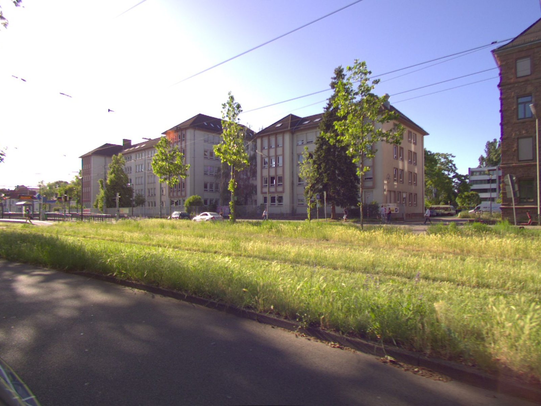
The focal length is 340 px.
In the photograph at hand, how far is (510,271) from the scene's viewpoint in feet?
21.2

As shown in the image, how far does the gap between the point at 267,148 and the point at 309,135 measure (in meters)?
8.01

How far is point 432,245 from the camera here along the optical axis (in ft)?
38.7

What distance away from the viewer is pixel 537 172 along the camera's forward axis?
101 ft

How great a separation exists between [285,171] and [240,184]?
862 inches

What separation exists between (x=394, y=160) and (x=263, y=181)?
21.9 meters

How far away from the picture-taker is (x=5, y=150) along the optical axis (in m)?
19.5

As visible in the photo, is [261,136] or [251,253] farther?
[261,136]

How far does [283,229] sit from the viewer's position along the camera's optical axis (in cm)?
1829

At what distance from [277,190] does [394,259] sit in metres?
48.8

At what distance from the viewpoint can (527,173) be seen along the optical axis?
31136 mm

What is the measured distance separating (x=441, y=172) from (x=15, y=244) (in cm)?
7819

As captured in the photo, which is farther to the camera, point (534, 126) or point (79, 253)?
point (534, 126)

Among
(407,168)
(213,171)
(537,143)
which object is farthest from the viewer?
(213,171)

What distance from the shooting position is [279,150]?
5652 cm

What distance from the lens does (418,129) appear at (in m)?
54.5

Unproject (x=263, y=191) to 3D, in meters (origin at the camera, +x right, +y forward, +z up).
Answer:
(-1.13, 58.74, 1.90)

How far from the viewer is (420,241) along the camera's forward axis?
1209 cm

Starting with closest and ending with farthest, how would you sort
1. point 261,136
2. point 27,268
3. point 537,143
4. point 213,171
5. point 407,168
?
1. point 27,268
2. point 537,143
3. point 407,168
4. point 261,136
5. point 213,171

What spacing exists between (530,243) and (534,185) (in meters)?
27.2

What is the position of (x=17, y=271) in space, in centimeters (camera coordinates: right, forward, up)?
(-624, 828, -163)

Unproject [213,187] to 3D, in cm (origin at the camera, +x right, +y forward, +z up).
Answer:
(-1172, 6993, 304)
